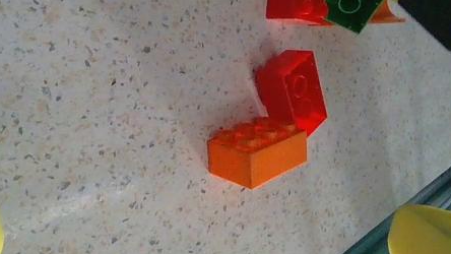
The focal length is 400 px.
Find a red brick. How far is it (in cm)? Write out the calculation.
Pixel: (293, 90)
Endpoints: (261, 101), (320, 87)
Size in the image = √((320 - 261)² + (101 - 87)²) = 61 px
True size ≈ 3.8 cm
Depth = focal length × true size / size in the image = 400 × 3.8 / 61 = 24.9 cm
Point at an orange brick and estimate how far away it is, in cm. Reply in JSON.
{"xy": [259, 153], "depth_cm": 19.8}
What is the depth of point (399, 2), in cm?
18.5
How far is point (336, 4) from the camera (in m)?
0.243
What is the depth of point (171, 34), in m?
0.195
